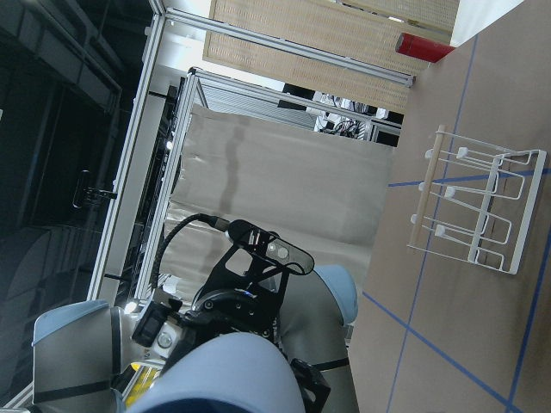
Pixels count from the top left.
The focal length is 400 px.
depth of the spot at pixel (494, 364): 709 mm
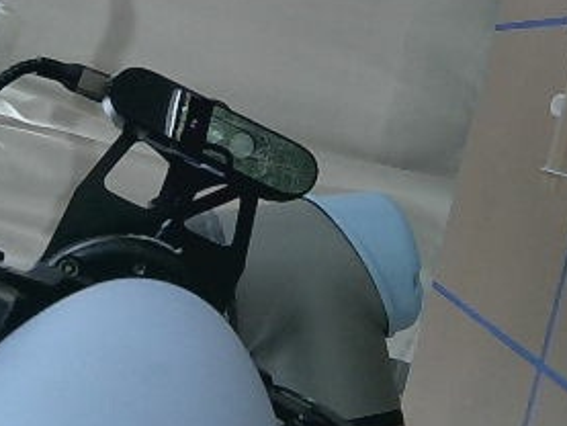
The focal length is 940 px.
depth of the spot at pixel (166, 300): 173 mm
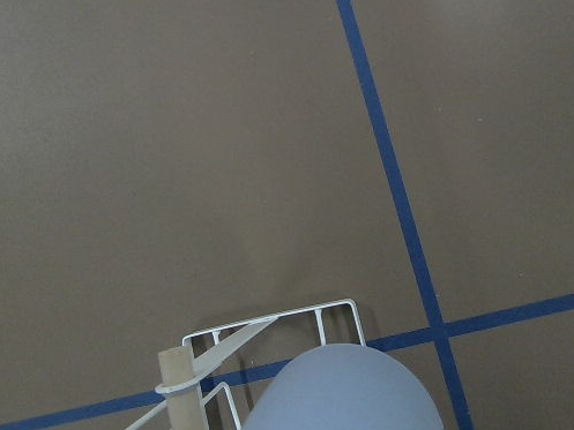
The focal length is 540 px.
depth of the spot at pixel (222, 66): 409 mm
